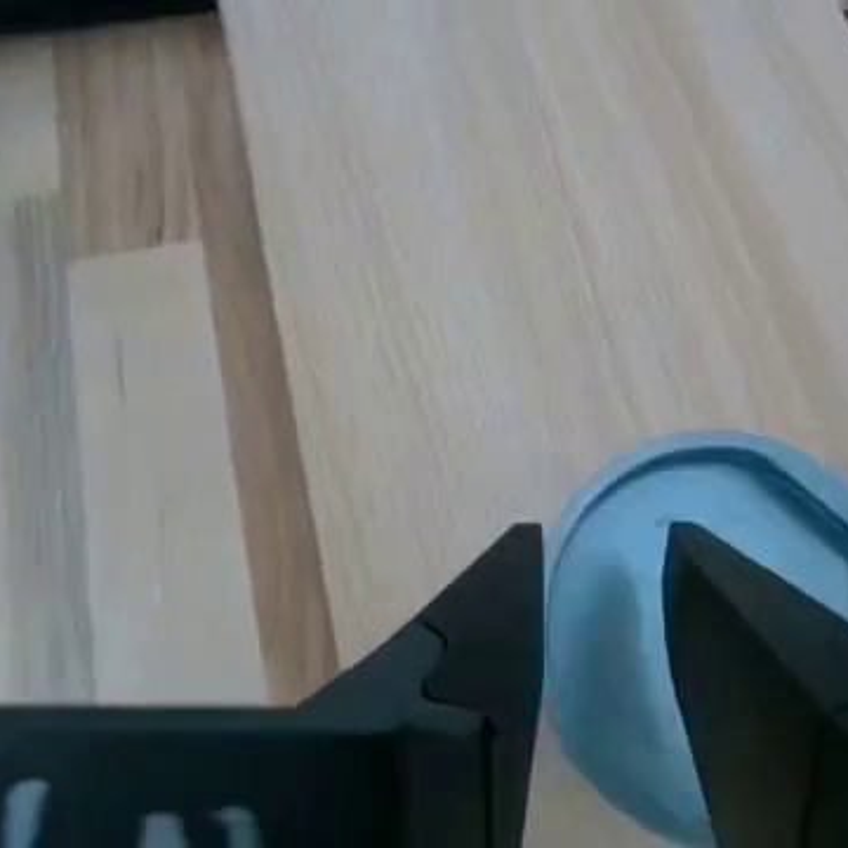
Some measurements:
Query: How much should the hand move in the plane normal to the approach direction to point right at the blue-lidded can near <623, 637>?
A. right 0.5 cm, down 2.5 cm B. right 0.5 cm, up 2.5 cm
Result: A. right 0.5 cm, down 2.5 cm
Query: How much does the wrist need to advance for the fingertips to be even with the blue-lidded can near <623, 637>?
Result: 1.6 cm
